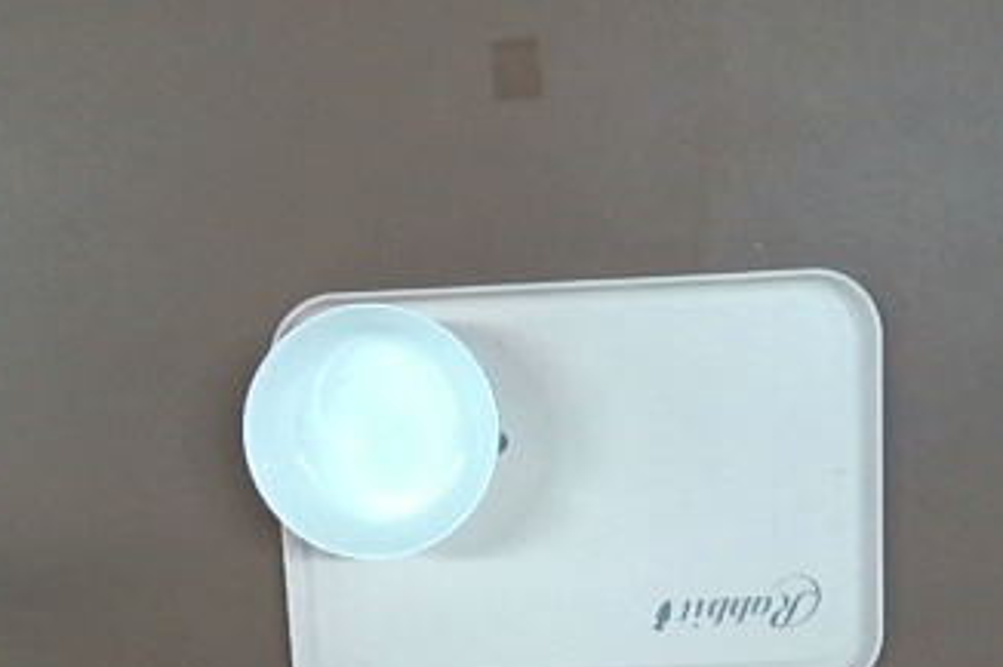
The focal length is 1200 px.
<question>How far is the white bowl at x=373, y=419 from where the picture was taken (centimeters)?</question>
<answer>59.1 centimeters.</answer>
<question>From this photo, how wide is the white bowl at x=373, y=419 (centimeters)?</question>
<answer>12.0 centimeters.</answer>
